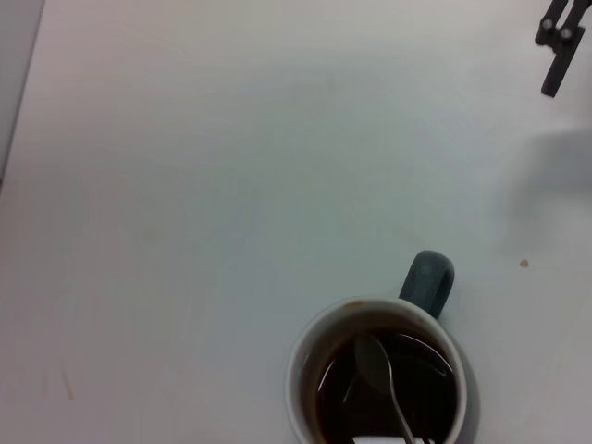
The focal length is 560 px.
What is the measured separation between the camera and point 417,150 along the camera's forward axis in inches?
14.81

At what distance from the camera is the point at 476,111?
1.232 feet

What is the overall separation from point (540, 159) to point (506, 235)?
0.06 metres

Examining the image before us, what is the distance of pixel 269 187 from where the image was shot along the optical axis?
0.40 metres

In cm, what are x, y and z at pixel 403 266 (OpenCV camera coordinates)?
(7.0, 2.6, 34.8)

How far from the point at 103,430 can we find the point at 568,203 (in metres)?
0.32

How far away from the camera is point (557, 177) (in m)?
0.34

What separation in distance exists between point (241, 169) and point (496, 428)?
232 mm

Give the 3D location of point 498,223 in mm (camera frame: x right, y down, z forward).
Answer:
(126, -1, 343)

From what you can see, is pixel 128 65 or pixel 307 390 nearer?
pixel 307 390

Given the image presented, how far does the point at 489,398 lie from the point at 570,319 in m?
0.06

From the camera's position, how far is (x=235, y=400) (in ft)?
1.13

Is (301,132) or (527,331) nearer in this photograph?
(527,331)

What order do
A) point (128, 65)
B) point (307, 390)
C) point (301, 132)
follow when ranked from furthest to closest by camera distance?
point (128, 65), point (301, 132), point (307, 390)

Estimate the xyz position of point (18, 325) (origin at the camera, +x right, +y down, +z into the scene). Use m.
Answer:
(-0.194, 0.072, 0.407)

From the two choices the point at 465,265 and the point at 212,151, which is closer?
the point at 465,265

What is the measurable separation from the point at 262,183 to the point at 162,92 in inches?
4.94

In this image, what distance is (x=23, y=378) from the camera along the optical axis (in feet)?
1.28

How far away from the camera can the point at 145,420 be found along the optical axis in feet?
1.17

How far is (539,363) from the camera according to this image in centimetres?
30.9

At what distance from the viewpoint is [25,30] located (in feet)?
1.69

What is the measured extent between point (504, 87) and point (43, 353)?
361 mm

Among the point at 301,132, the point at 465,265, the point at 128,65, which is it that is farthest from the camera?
the point at 128,65
